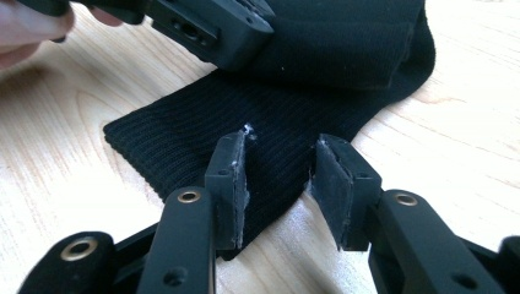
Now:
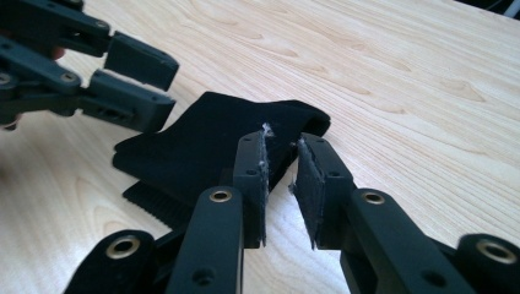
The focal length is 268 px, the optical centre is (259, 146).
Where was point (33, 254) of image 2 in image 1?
[26, 175]
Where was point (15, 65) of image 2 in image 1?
moved
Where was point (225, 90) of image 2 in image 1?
out of view
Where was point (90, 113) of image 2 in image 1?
moved
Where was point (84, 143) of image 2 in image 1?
[84, 54]
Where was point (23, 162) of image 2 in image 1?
[12, 76]
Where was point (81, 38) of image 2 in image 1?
moved
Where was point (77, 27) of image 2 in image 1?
moved
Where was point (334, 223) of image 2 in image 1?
on the gripper
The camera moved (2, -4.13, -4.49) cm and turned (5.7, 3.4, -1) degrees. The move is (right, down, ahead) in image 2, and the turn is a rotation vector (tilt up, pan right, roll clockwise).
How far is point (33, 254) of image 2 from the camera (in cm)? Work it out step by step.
In image 1: (26, 175)
Lens distortion: small
With the camera's turn undone = (26, 175) rotated by (-5.7, -3.4, 1) degrees = (-8, 200)
Shift in y = 200 - 254 = -54 px
Pixels from centre = 200 - 146 = 54 px
Depth = (focal length * move down - pixels from centre * move ahead) / shift = (268 * (-4.13) - 54 * (-4.49)) / (-54) = (-1106.84 - (-242.46)) / (-54) = -864.38 / (-54) = 16.0 cm
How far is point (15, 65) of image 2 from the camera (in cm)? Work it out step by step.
In image 1: it moved, so can't triangulate
Depth by eye: about 10.8 cm
